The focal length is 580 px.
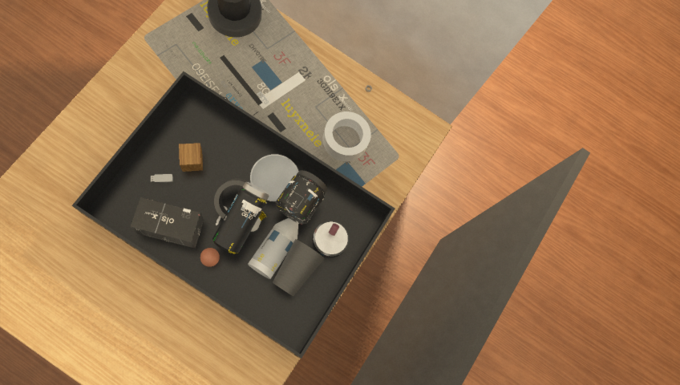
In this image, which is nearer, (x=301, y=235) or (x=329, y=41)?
(x=301, y=235)

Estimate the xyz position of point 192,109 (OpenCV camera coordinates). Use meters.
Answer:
(-0.366, -0.205, 1.437)

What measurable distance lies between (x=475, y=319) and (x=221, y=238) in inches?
22.40

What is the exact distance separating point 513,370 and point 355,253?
117.6 centimetres

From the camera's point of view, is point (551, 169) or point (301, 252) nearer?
point (301, 252)

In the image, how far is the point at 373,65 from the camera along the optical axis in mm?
1865

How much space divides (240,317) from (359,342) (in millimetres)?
1020

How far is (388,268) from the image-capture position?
2.272 meters

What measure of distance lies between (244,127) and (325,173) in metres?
0.235

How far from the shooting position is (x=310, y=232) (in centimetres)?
139.3

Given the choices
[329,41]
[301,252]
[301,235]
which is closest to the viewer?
[301,252]

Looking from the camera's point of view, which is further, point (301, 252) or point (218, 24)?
point (218, 24)

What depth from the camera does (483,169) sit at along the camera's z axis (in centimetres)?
243.6

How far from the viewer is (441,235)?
233.6 centimetres

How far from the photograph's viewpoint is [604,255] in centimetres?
240.3

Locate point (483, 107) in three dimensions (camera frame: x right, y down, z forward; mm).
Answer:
(620, -370, 2515)

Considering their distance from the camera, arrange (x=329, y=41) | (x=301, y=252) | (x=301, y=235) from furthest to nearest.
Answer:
(x=329, y=41) > (x=301, y=235) > (x=301, y=252)

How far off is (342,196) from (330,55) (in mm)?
384

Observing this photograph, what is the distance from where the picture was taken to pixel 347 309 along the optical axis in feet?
7.249

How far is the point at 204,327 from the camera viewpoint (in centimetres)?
130.7

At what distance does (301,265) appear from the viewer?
128.8cm

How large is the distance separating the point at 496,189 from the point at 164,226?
1548 millimetres

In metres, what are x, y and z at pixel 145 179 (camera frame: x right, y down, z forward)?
(-0.461, -0.031, 1.375)
